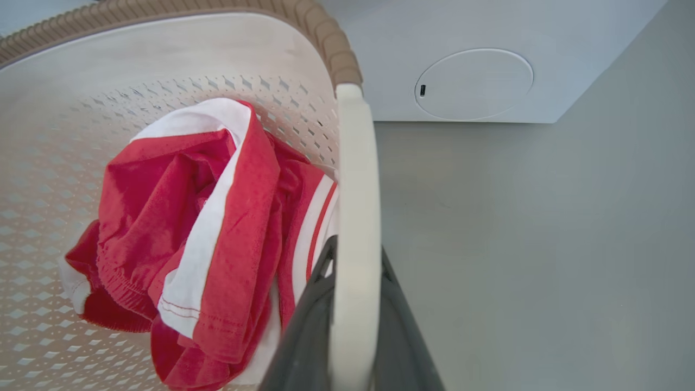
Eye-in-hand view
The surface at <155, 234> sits 192mm from the camera.
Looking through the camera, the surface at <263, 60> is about 168mm away.
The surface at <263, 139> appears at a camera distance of 194mm.
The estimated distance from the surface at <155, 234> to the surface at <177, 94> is 108mm.
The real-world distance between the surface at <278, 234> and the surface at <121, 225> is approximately 117mm.
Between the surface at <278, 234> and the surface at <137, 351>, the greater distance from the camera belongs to the surface at <137, 351>.
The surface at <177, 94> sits 202mm from the camera.
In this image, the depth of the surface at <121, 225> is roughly 195mm.
